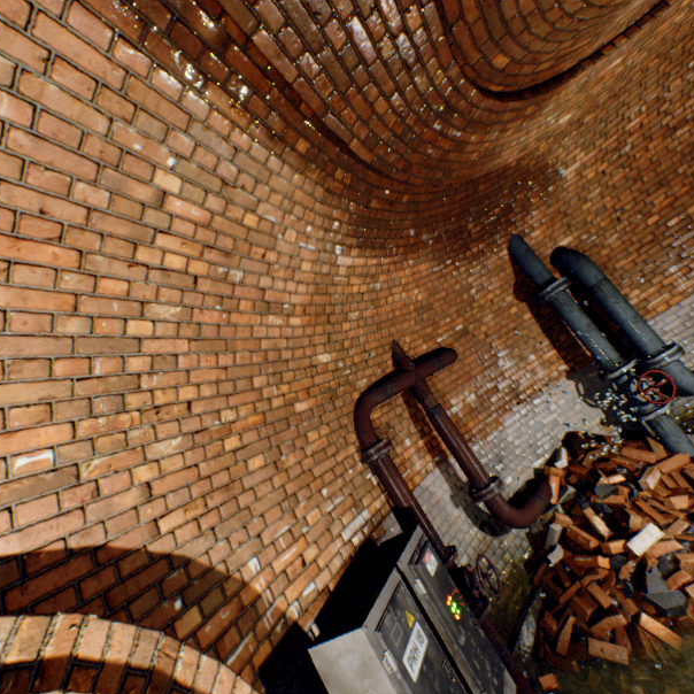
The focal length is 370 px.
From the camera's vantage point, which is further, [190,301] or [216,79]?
[190,301]

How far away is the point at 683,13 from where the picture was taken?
331 centimetres

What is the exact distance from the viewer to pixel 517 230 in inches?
198

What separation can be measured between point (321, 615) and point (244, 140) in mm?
2946

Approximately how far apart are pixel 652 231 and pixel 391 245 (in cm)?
406

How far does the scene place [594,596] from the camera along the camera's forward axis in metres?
3.41

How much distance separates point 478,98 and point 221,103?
200cm

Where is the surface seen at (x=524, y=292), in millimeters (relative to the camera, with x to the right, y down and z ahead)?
(2630, -807, 5418)

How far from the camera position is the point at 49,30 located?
1239 mm

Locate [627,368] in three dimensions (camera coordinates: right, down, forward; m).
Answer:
(3.41, 0.26, 4.43)

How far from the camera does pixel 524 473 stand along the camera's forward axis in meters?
4.84

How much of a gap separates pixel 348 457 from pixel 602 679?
2844mm

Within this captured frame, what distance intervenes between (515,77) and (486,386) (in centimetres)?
359

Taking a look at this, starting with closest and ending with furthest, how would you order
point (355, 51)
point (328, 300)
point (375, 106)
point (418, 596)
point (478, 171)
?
point (355, 51)
point (375, 106)
point (418, 596)
point (328, 300)
point (478, 171)

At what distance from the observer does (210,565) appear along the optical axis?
200 cm

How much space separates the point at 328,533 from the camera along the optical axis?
9.35 ft

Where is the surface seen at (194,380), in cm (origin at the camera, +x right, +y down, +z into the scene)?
(-92, 21, 223)

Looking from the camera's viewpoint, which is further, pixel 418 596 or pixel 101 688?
pixel 418 596

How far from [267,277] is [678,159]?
5.75 m

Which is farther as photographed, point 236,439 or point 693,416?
point 693,416

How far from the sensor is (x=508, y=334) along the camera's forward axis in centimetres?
541

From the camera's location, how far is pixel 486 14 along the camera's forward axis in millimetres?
2223

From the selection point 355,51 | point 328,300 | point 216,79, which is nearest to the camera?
point 216,79
